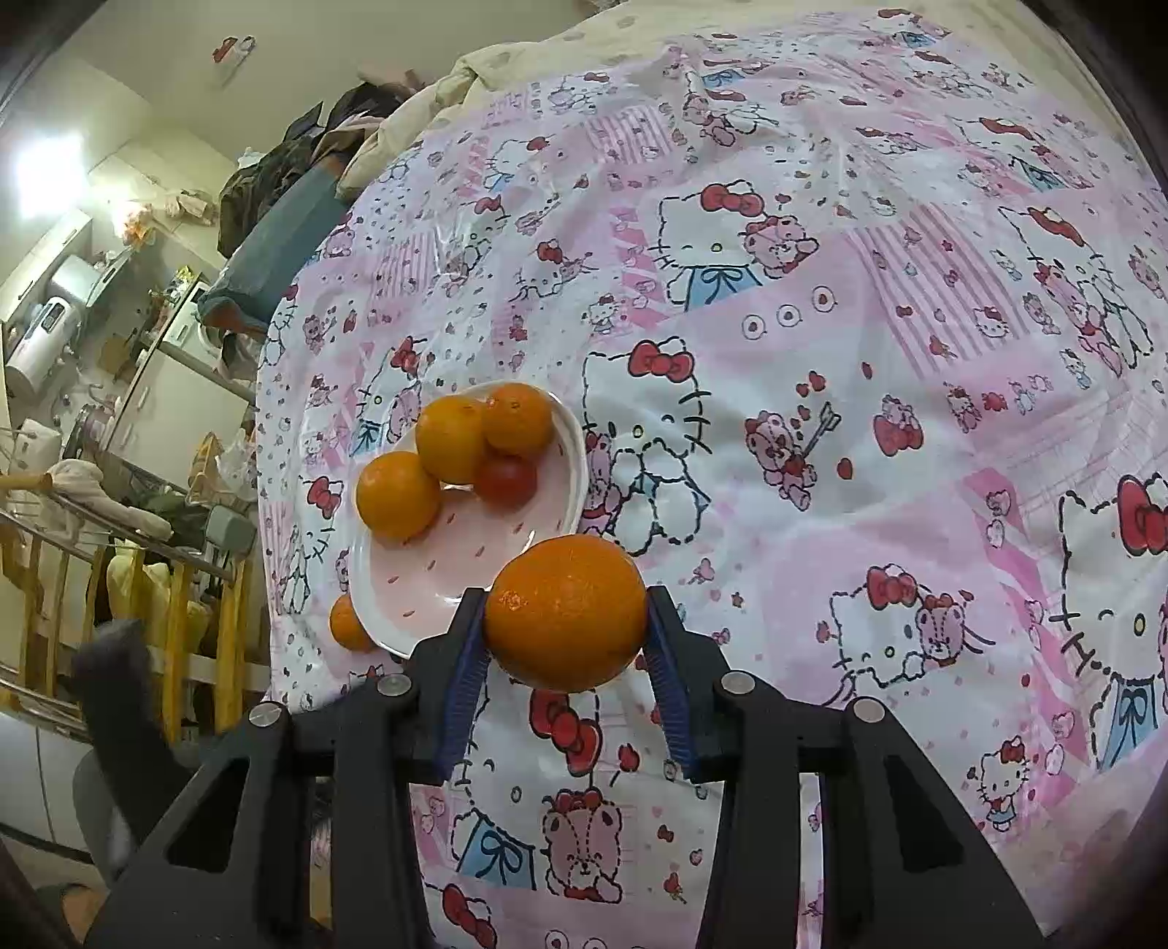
The orange @ 566,617 vs the tangerine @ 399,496: smaller in real life is the orange.
the way the plate @ 407,588 has to move sideways to be horizontally centred in the shot: right.
the orange @ 566,617 is the destination; in depth from the camera, the tangerine goes closer
In terms of distance from the viewer, the plate @ 407,588 is, compared with the orange @ 566,617, farther.
